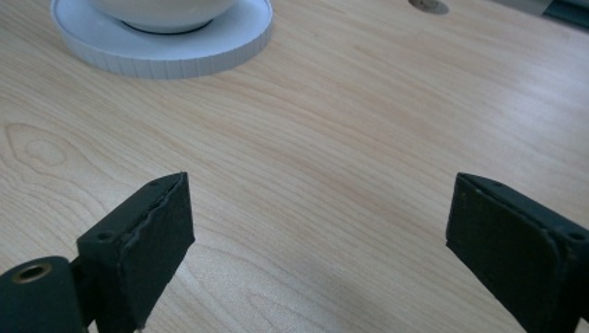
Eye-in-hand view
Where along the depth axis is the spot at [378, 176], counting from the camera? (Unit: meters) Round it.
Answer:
The depth is 0.18 m.
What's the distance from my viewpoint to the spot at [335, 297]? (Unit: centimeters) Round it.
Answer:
The depth is 13 cm.
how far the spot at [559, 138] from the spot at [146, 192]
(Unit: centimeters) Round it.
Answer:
28 cm
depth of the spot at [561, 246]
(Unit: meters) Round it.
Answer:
It's roughly 0.06 m from the lens.
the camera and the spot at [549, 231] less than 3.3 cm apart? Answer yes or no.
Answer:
no
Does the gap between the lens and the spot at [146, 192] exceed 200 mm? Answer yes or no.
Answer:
no
